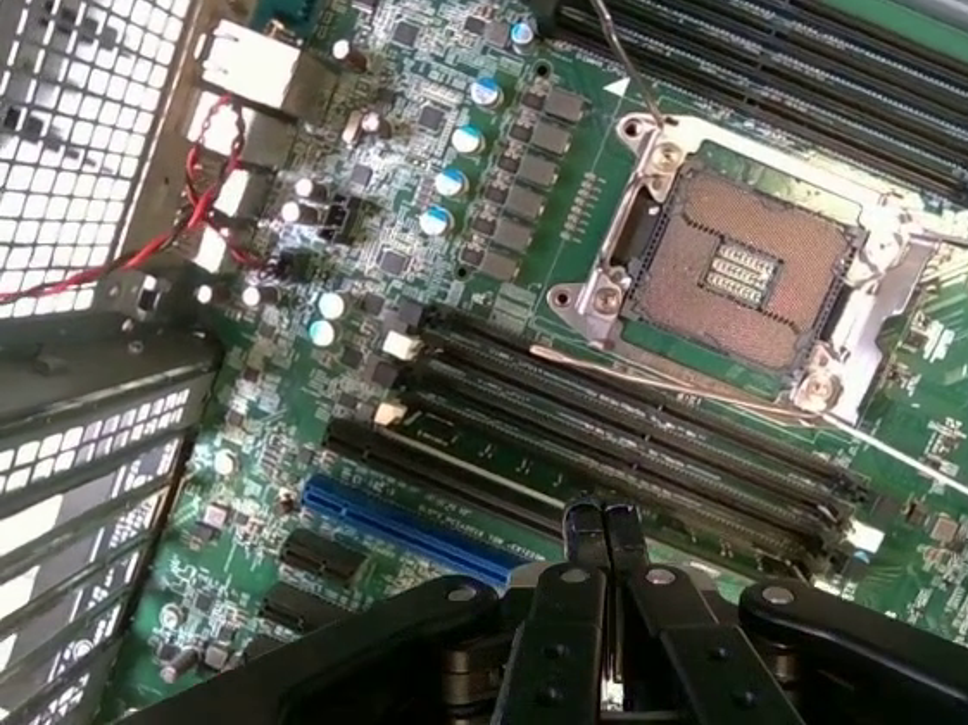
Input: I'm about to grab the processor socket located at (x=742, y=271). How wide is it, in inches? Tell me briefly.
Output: Somewhere near 2.3 inches.
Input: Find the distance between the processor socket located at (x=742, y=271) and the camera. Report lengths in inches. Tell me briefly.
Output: About 8.2 inches.
